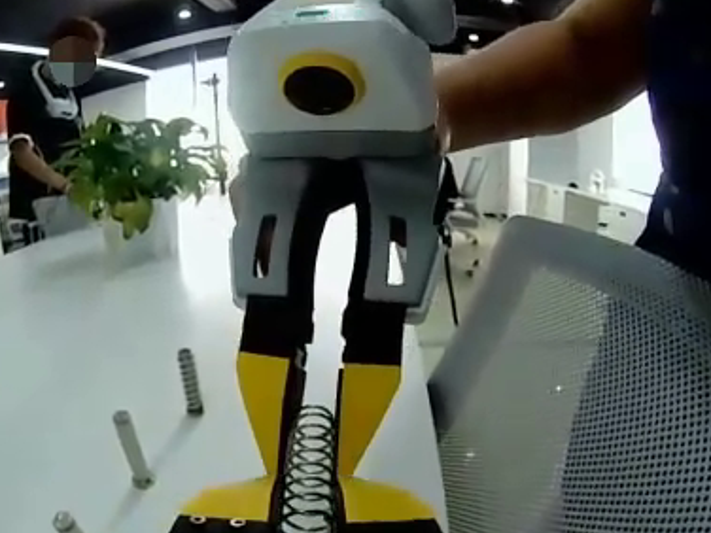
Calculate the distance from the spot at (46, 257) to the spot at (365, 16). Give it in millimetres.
1137 millimetres
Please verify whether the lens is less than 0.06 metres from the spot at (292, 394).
no
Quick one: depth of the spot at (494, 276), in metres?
0.323 metres
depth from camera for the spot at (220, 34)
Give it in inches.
180.7 inches
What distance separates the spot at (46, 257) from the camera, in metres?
0.863 metres
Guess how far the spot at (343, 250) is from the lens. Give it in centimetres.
83.9 centimetres
